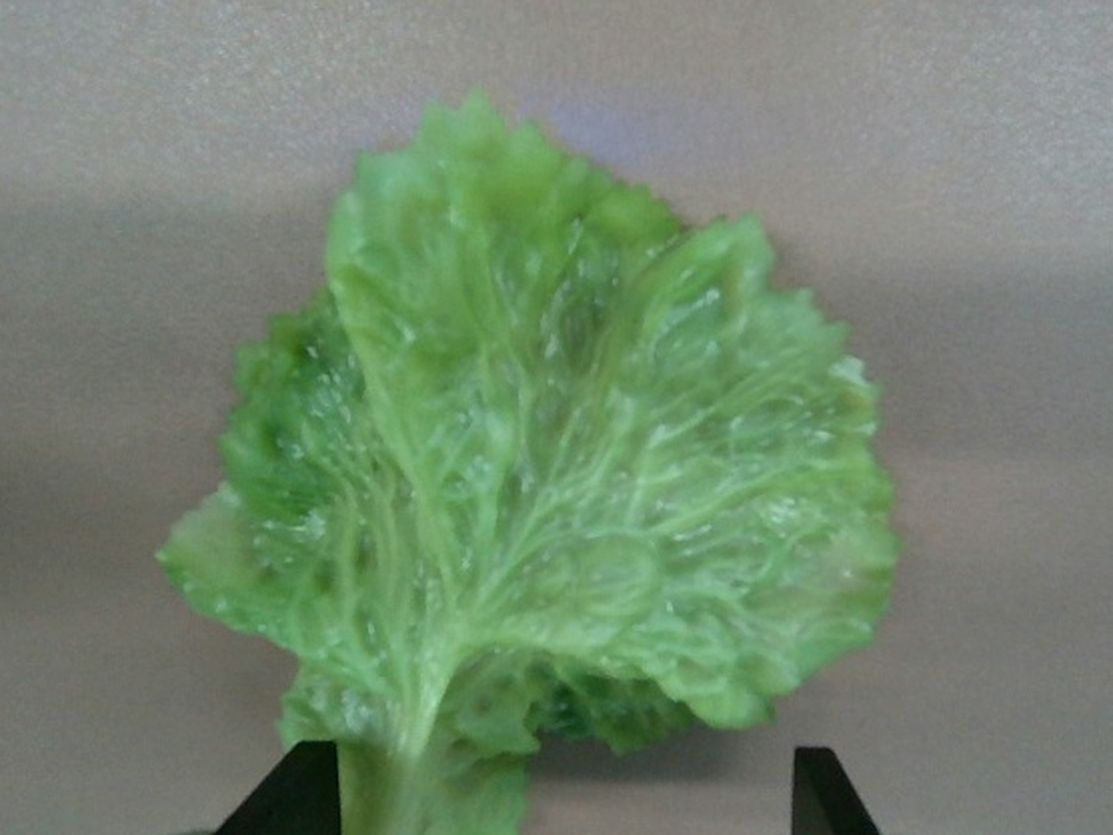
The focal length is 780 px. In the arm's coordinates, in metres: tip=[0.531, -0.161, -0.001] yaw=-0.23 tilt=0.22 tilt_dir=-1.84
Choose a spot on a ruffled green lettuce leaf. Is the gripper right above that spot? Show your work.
Ruffled green lettuce leaf: at (547, 529)
Where the gripper would land: (574, 749)
Error right in the image: about -0.001 m
Error up in the image: about 0.061 m
Image right, in the arm's axes = (cos(yaw), sin(yaw)) = (cos(-0.23), sin(-0.23)) = (0.974, -0.228)
Image up, in the arm's axes = (-sin(yaw), cos(yaw)) = (0.228, 0.974)
Move = error right * image right + error up * image up = -0.001 * (0.974, -0.228) + 0.061 * (0.228, 0.974) = (0.013, 0.060) m
New position = tip + move = (0.531, -0.161) + (0.013, 0.060) = (0.544, -0.101) m
Distance to move = sqrt(0.013^2 + 0.060^2) = 0.061 m
Lined up (within 0.02 m)? 0.061 >= 0.02, so no
